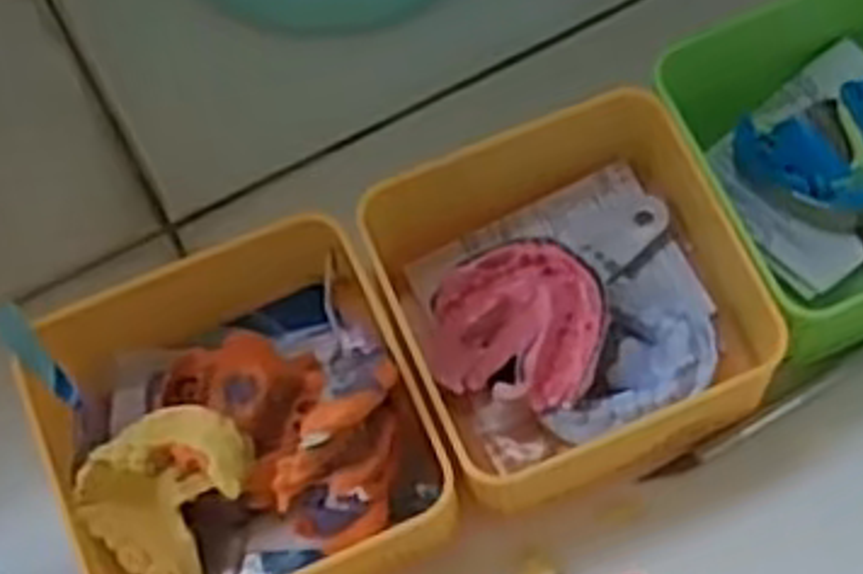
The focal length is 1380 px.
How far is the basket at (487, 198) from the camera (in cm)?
54.7
